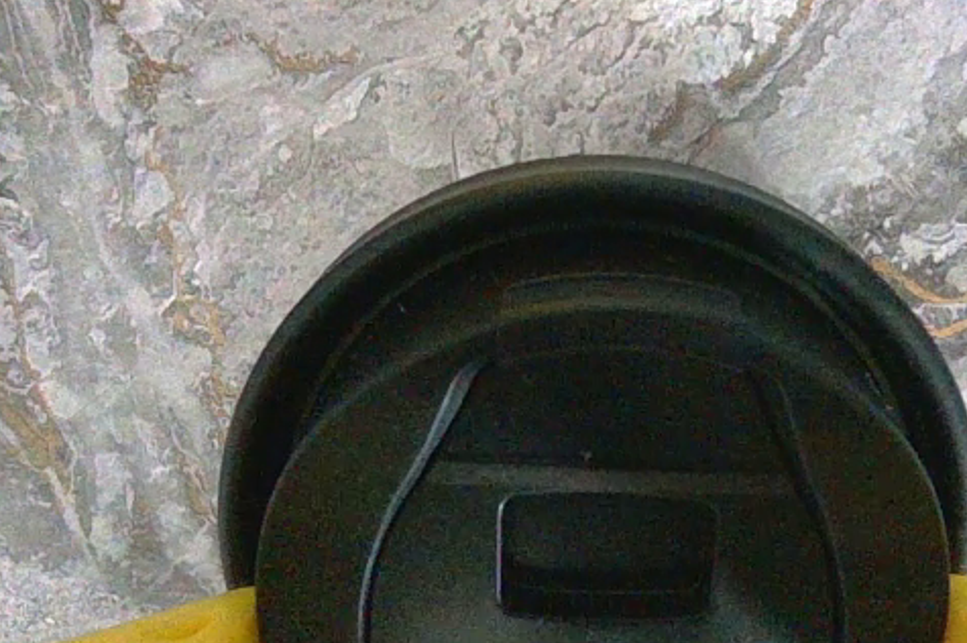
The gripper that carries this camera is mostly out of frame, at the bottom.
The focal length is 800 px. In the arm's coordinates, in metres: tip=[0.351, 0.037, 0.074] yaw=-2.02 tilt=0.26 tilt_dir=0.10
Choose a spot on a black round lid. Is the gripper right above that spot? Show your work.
Black round lid: pixel (603, 505)
Where the gripper would land: (604, 621)
Offset right in the picture ≈ 0.003 m
Offset up in the picture ≈ 0.020 m
Picture right, in the arm's axes = (cos(yaw), sin(yaw)) = (cos(-2.02), sin(-2.02)) = (-0.434, -0.901)
Picture up, in the arm's axes = (-sin(yaw), cos(yaw)) = (0.901, -0.434)
Move = offset right × picture right + offset up × picture up = 0.003 × (-0.434, -0.901) + 0.020 × (0.901, -0.434) = (0.017, -0.011) m
Goal = tip + move = (0.351, 0.037) + (0.017, -0.011) = (0.368, 0.026) m
Distance to move = √(0.017² + (-0.011)²) = 0.02025 m
Lined up (within 0.02 m)? 0.02025 ≥ 0.02, so no
